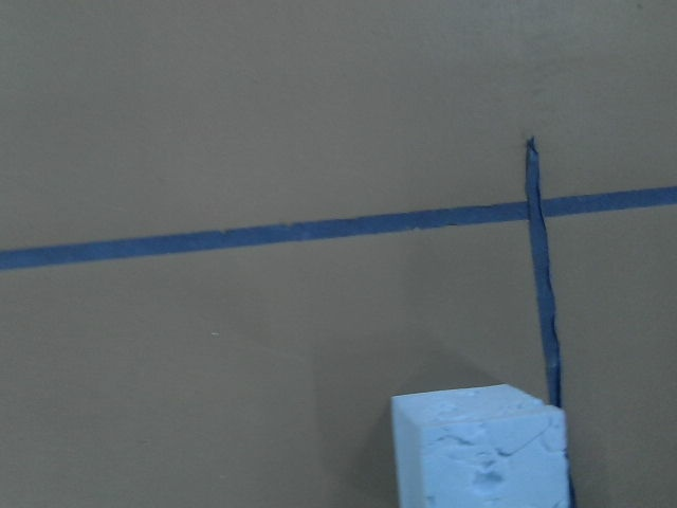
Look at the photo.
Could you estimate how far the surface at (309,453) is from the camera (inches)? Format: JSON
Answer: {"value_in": 10.0}
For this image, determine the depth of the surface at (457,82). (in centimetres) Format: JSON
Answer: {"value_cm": 27.0}
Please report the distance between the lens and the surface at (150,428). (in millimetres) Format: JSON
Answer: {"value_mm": 247}
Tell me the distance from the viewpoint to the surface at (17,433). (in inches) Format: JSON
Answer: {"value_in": 9.5}
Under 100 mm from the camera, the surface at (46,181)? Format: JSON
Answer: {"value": false}
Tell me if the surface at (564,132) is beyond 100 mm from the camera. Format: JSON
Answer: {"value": true}
